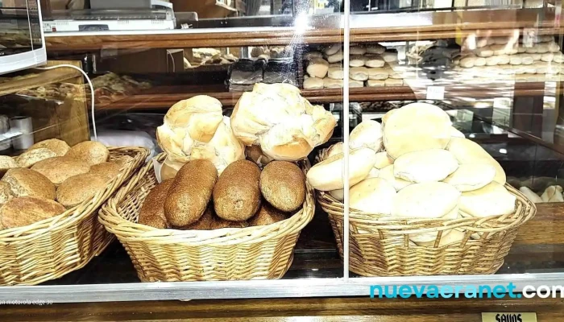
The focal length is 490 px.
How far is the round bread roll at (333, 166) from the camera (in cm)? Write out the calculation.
Endpoints: (307, 179), (375, 157)
Actual span ≈ 15.5 cm
Apparent span = √((375 − 307)² + (179 − 157)²) = 71 px
Distance = focal length × actual span ÷ apparent span = 490 × 15.5 ÷ 71 = 107.0 cm
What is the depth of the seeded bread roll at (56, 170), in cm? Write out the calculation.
Endpoints: (30, 168), (90, 164)
Actual span ≈ 15.8 cm
Apparent span = √((90 − 30)² + (168 − 164)²) = 60 px
Distance = focal length × actual span ÷ apparent span = 490 × 15.8 ÷ 60 = 129.0 cm
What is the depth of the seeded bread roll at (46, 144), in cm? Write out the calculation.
Endpoints: (27, 150), (70, 146)
Actual span ≈ 12.9 cm
Apparent span = √((70 − 27)² + (150 − 146)²) = 43 px
Distance = focal length × actual span ÷ apparent span = 490 × 12.9 ÷ 43 = 147.0 cm
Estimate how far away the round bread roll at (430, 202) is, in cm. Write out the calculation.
Endpoints: (393, 200), (458, 200)
Actual span ≈ 13.2 cm
Apparent span = 458 − 393 = 65 px
Distance = focal length × actual span ÷ apparent span = 490 × 13.2 ÷ 65 = 99.5 cm
